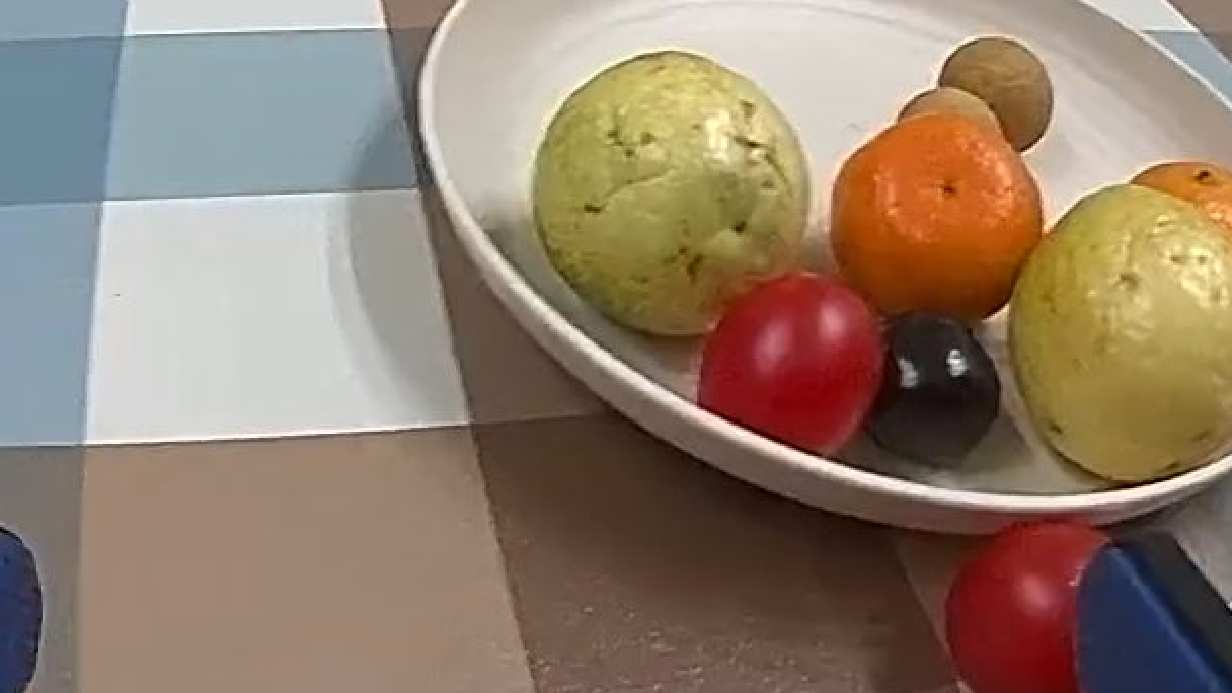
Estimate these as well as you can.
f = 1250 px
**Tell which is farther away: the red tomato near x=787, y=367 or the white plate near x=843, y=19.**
The white plate sits farther back.

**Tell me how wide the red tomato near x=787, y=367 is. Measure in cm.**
Around 2.7 cm across.

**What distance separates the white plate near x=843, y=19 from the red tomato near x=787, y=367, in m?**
Roughly 0.161 m.

